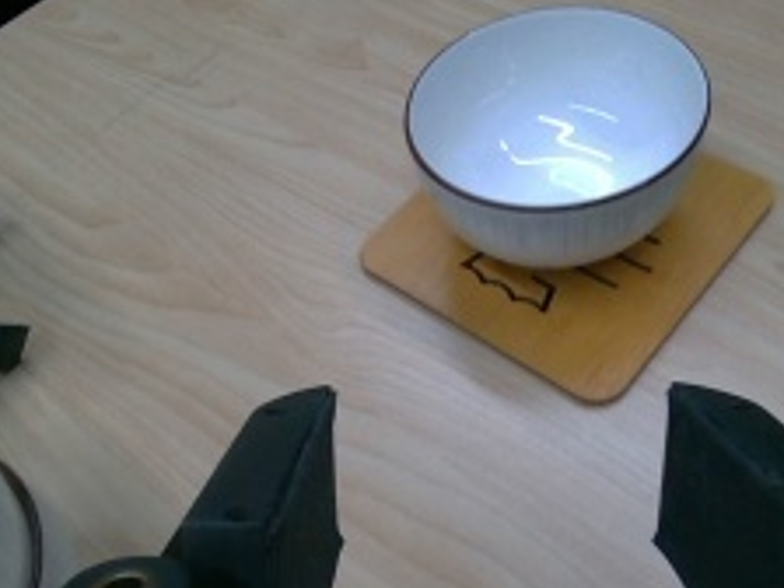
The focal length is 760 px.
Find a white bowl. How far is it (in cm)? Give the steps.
Pixel: (558, 110)
Edges: (411, 138), (698, 138)
Apparent span = 698 - 411 = 287 px
Actual span: about 10.8 cm
Distance = focal length * actual span / apparent span = 760 * 10.8 / 287 = 28.6 cm
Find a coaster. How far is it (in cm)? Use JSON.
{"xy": [582, 320], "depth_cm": 31.5}
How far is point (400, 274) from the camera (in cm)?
34.2
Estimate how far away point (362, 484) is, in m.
0.298
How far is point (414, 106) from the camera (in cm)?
30.0
